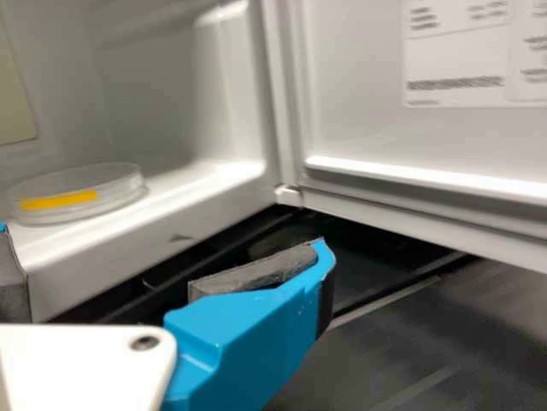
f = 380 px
farther object (the point at column 442, row 354 | the point at column 218, row 104)	The point at column 218, row 104
sensor-to-point at column 26, row 260 distance	21.0 centimeters
the point at column 456, row 347 z-depth	21.0 centimeters
